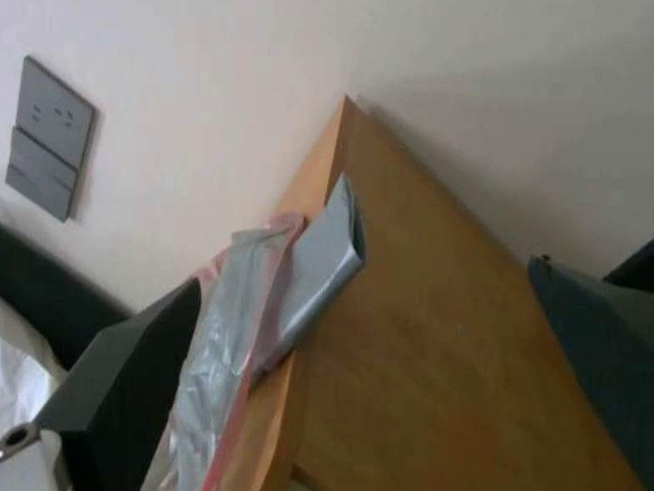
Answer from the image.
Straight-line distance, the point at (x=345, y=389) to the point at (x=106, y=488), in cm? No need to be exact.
18 centimeters.

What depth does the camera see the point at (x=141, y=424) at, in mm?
96 millimeters.

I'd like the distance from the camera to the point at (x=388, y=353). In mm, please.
296 millimeters.

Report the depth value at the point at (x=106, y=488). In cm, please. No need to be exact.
8 centimeters.

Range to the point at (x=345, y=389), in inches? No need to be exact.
10 inches.

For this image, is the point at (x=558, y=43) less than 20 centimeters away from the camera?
No.

